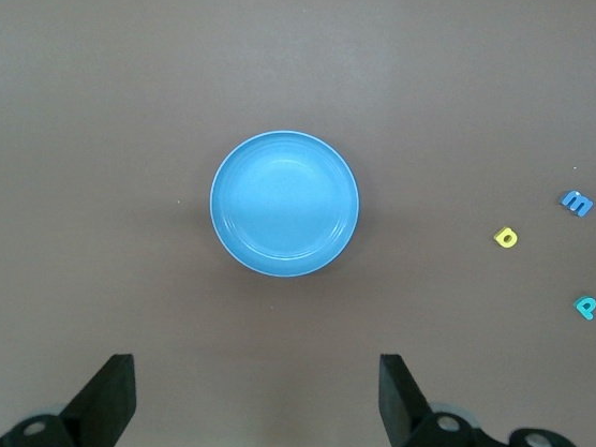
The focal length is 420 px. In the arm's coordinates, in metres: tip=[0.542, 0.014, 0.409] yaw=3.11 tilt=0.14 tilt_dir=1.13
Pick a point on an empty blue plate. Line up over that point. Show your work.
Empty blue plate: at (283, 205)
Spot straight below the gripper: (293, 186)
Offset right in the picture ≈ -0.014 m
Offset up in the picture ≈ -0.025 m
Picture right, in the arm's axes = (cos(yaw), sin(yaw)) = (cos(3.11), sin(3.11)) = (-1.000, 0.032)
Picture up, in the arm's axes = (-sin(yaw), cos(yaw)) = (-0.032, -1.000)
Move = offset right × picture right + offset up × picture up = -0.014 × (-1.000, 0.032) + (-0.025) × (-0.032, -1.000) = (0.015, 0.025) m
New position = tip + move = (0.542, 0.014) + (0.015, 0.025) = (0.557, 0.039) m
Distance to move = √(0.015² + 0.025²) = 0.029 m
Already lined up (within 0.02 m)? 0.029 ≥ 0.02, so no
